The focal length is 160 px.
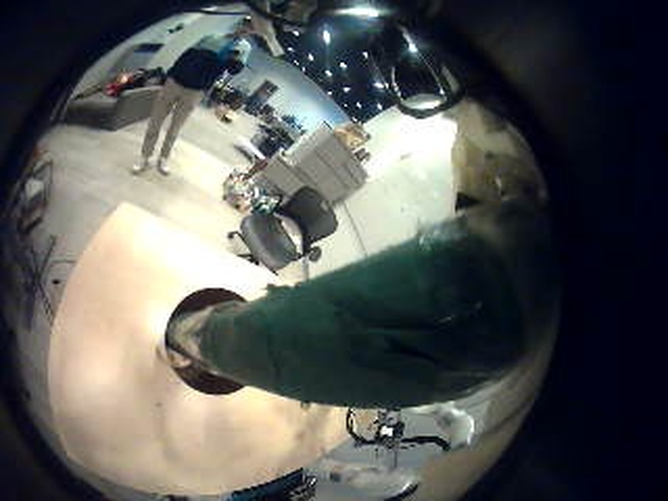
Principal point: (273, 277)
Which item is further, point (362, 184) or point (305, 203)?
point (362, 184)

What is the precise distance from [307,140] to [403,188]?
147.1 centimetres

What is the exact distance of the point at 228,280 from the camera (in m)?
0.484

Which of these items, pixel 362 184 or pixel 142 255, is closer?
pixel 142 255

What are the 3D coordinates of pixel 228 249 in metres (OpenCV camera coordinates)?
(-0.473, -0.289, 1.524)

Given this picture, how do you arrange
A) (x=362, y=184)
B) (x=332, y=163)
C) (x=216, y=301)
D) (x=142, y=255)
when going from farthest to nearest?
(x=362, y=184), (x=332, y=163), (x=142, y=255), (x=216, y=301)

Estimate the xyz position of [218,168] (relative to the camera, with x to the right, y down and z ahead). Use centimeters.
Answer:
(-84.9, -163.2, 193.1)

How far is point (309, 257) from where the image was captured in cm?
101.4

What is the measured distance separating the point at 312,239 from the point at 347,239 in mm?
864

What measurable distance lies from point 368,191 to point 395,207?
53.3 centimetres

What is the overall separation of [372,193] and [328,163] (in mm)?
681

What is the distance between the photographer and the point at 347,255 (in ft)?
5.658

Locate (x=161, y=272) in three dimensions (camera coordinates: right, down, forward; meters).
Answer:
(-0.294, -0.014, 0.348)

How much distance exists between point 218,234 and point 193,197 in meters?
0.526

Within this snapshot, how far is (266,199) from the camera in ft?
6.563

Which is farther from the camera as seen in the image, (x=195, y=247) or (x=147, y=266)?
(x=195, y=247)

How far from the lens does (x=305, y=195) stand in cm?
112.8

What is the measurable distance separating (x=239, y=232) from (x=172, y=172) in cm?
108.9

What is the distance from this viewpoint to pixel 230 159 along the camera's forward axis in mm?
2269

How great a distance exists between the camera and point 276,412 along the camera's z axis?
1.278ft

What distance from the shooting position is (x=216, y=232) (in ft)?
4.889

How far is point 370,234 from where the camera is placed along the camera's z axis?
61.22 inches

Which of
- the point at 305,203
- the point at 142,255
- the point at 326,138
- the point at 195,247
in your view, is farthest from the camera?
the point at 326,138
